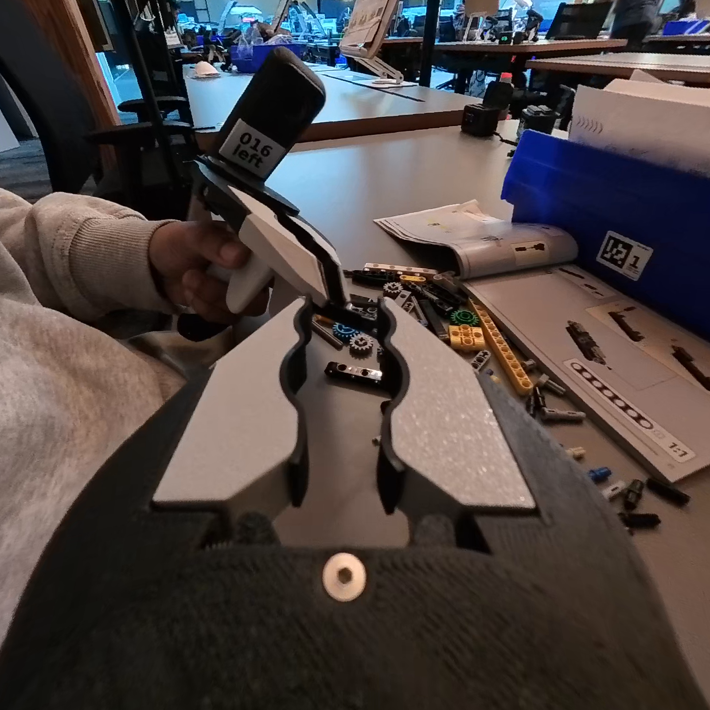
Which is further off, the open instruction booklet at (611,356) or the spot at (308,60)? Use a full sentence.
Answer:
Measured from the camera, the farther of the open instruction booklet at (611,356) and the spot at (308,60) is the spot at (308,60).
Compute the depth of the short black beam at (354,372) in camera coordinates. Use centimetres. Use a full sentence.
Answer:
From the lens, the short black beam at (354,372) is about 23.8 centimetres away.
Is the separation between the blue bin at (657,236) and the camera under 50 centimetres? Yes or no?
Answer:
Yes.
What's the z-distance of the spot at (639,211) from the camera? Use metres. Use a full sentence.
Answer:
The spot at (639,211) sits 0.277 metres from the camera.
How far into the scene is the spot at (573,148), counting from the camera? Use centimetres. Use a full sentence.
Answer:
The spot at (573,148) sits 30.3 centimetres from the camera.
